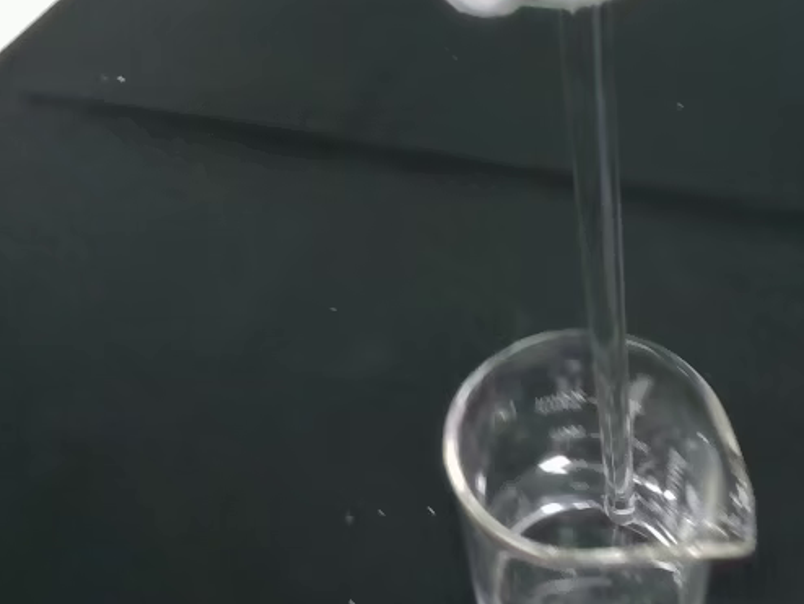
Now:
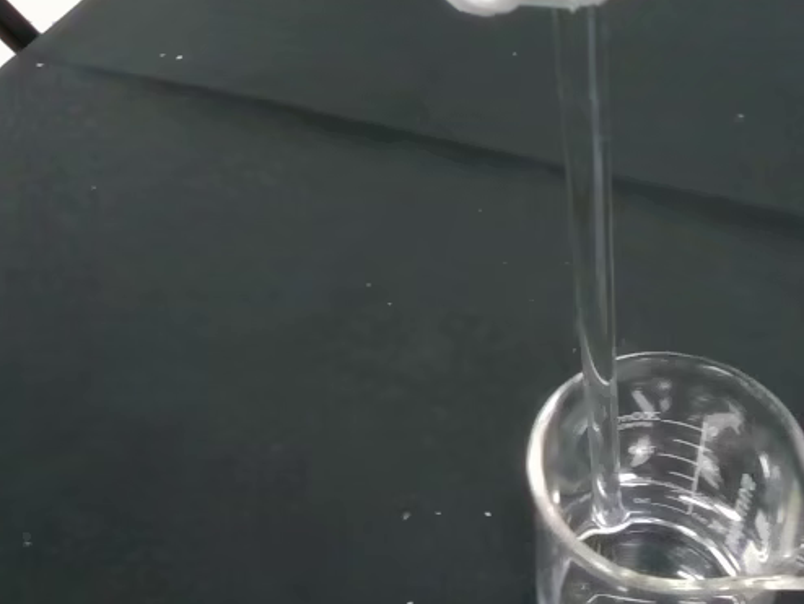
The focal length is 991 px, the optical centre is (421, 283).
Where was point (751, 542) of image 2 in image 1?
[685, 518]
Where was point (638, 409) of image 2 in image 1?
[562, 391]
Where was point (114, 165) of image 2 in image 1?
[56, 188]
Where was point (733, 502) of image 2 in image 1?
[665, 479]
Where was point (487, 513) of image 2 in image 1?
[431, 512]
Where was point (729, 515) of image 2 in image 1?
[665, 494]
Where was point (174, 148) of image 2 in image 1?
[116, 169]
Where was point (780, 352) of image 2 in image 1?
[720, 335]
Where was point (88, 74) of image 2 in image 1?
[30, 101]
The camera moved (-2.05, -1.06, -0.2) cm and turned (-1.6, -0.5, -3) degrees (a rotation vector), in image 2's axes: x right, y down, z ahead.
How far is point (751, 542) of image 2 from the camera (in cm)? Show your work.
In image 1: (685, 518)
Lens distortion: small
With the camera's turn undone = (685, 518) rotated by (1.6, 0.5, 3) degrees = (681, 503)
Shift in x = 681 - 751 = -70 px
Pixels from centre = 681 - 421 = 260 px
Depth = (focal length · move right - pixels from centre · move ahead) / shift = (991 · (-2.05) - 260 · (-0.2)) / (-70) = (-2031.55 - (-52)) / (-70) = -1979.55 / (-70) = 28.3 cm
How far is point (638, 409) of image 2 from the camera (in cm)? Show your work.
In image 1: (562, 391)
Lens distortion: small
With the camera's turn undone = (562, 391) rotated by (1.6, 0.5, 3) degrees = (565, 371)
Shift in x = 565 - 638 = -73 px
Pixels from centre = 565 - 421 = 144 px
Depth = (focal length · move right - pixels from centre · move ahead) / shift = (991 · (-2.05) - 144 · (-0.2)) / (-73) = (-2031.55 - (-28.8)) / (-73) = -2002.75 / (-73) = 27.4 cm
